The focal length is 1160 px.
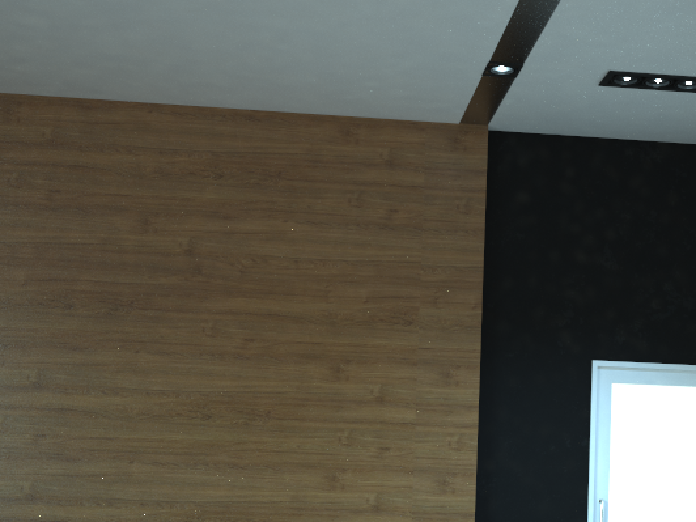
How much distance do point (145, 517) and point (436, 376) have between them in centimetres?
210

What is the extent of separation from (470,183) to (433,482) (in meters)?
2.02

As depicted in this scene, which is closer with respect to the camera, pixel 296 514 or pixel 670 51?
pixel 670 51

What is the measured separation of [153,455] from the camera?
24.5 feet

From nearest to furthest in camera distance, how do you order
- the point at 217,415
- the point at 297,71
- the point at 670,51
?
the point at 670,51 < the point at 297,71 < the point at 217,415

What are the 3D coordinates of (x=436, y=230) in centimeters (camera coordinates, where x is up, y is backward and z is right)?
(20, -781, 59)

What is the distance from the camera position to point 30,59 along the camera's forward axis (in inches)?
281

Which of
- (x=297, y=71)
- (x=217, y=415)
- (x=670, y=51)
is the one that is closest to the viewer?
(x=670, y=51)

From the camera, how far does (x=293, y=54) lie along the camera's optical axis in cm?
680

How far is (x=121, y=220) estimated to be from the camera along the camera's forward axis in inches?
304

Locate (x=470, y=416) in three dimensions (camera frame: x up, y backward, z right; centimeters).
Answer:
(-103, -761, 81)

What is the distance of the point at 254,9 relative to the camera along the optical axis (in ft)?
20.3

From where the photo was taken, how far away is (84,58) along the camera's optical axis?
7.07 m

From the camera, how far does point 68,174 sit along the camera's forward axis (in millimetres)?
7756

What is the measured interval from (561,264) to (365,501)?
2099 millimetres

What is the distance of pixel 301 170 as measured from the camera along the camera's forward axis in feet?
25.7

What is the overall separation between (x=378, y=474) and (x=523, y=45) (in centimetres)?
288

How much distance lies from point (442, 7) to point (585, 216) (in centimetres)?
249

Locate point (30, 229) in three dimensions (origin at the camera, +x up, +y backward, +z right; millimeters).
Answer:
(192, -7687, -2048)

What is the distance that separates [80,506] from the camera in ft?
24.3

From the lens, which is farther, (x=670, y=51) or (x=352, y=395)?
(x=352, y=395)

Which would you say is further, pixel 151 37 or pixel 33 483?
pixel 33 483

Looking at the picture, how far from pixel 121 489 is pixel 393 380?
6.22ft
